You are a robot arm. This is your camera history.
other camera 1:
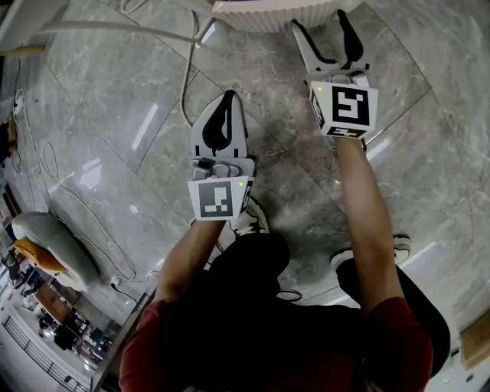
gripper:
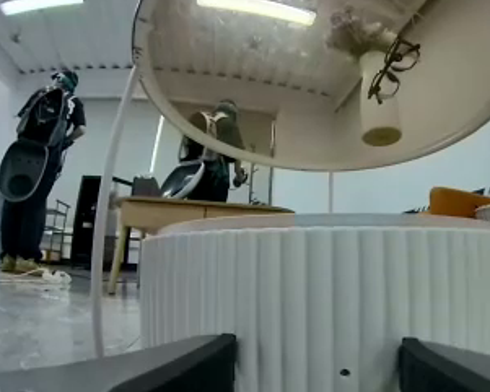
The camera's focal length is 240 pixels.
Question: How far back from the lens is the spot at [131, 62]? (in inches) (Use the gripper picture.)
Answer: 146.8 in

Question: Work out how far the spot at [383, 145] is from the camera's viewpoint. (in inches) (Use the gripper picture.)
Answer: 19.7 in

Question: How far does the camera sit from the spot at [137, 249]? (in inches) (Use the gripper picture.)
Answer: 130.4 in

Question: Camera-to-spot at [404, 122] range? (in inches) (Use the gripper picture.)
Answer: 16.1 in

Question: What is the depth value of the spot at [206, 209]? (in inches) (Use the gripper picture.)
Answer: 47.7 in

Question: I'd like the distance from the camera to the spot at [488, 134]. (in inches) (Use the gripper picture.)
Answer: 44.7 in

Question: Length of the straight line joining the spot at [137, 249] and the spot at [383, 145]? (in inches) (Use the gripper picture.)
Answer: 134.9 in

